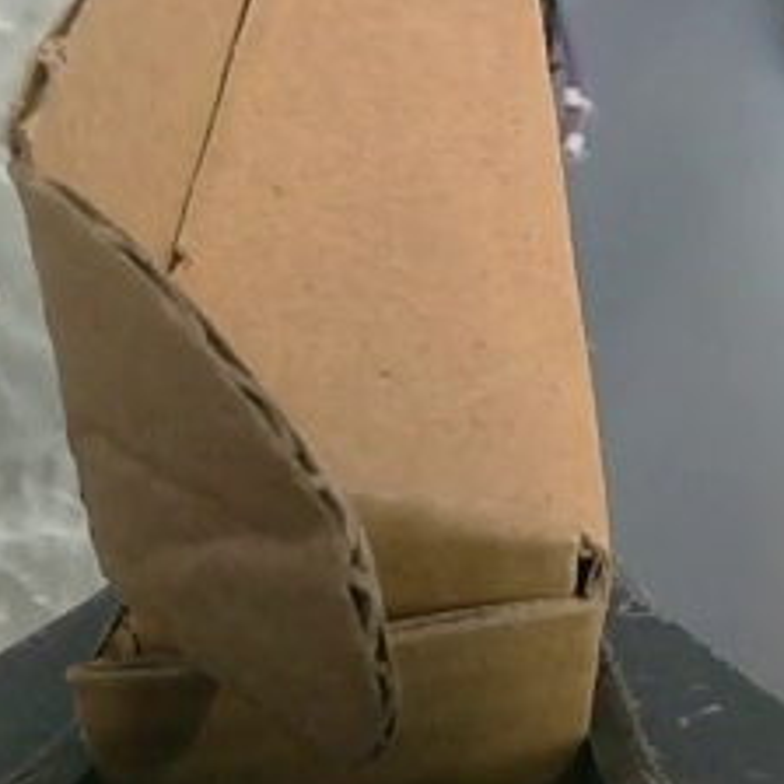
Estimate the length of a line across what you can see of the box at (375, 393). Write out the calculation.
Actual span ~ 3.4 cm
Endpoints: (66, 429), (585, 369)
Span in the image = sqrt((585 - 66)**2 + (429 - 369)**2) = 522 px
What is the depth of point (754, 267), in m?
0.68
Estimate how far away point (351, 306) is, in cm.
9.3
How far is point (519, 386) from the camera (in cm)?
9.0
